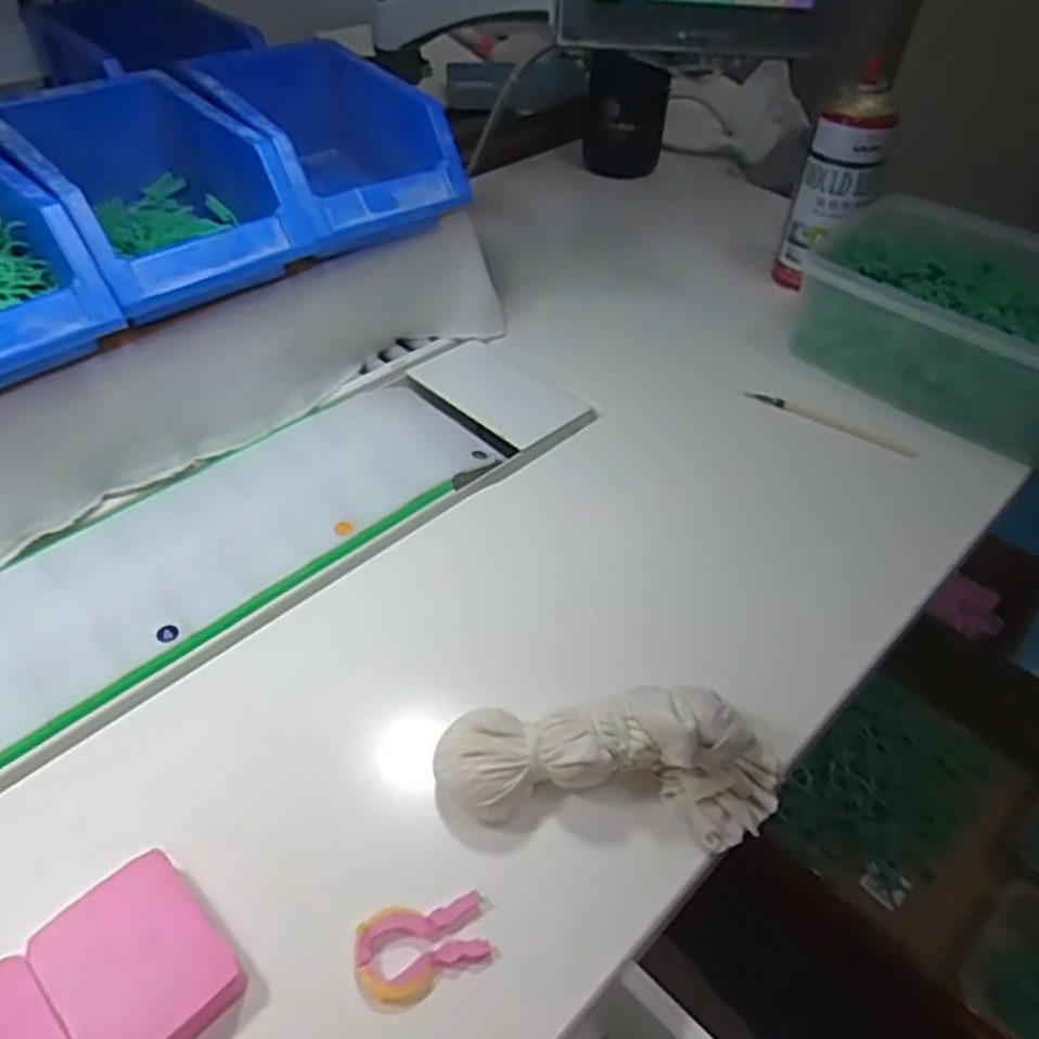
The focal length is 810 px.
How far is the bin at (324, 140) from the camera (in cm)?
55.0
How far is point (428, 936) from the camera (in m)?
0.333
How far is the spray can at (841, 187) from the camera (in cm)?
68.7
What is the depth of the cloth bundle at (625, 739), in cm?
38.2
